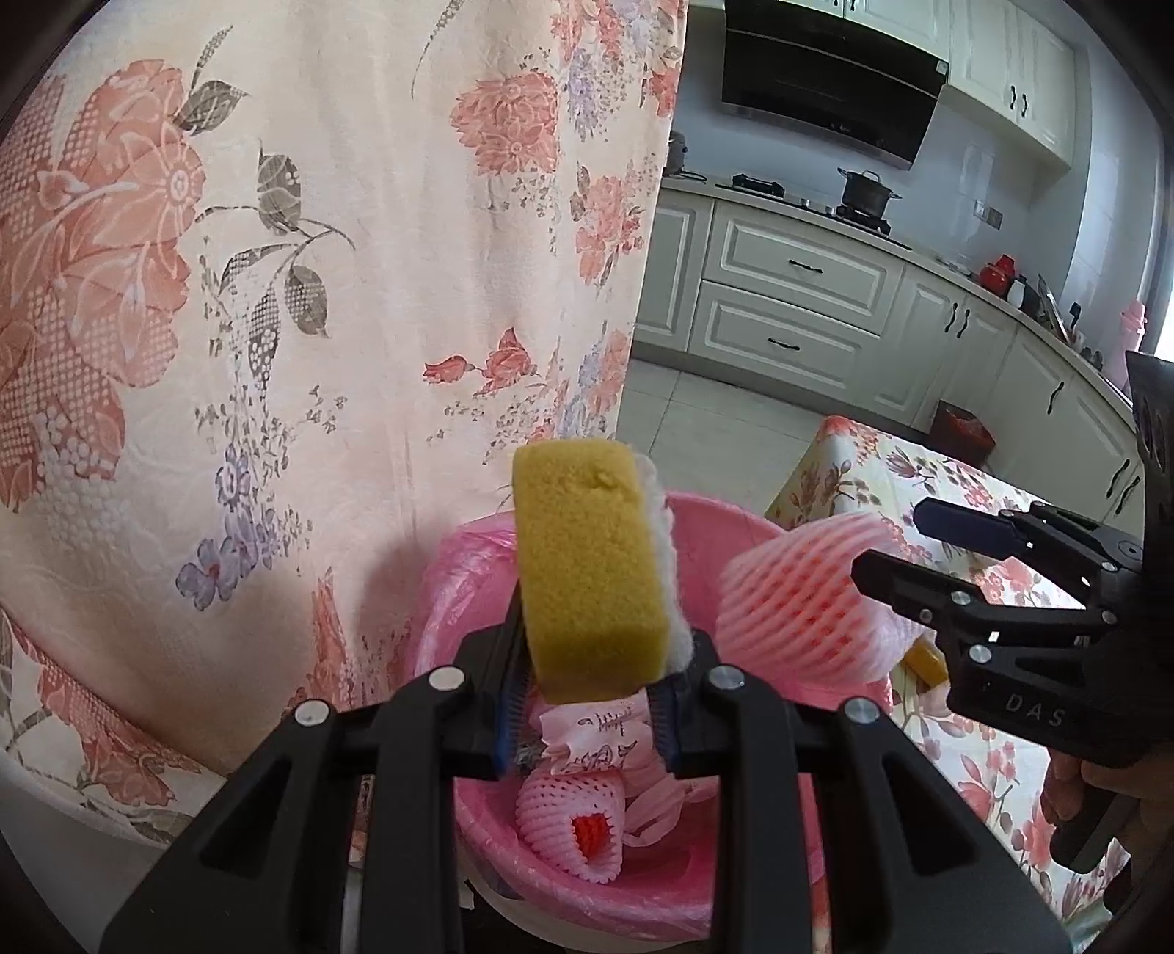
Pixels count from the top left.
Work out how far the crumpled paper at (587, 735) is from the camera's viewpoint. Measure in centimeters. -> 23.4
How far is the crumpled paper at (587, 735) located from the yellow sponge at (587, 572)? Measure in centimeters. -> 20.5
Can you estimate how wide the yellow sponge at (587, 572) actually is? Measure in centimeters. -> 2.9
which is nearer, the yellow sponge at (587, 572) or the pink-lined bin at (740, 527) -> yellow sponge
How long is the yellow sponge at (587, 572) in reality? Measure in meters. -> 0.053
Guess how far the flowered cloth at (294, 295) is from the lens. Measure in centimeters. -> 12.9
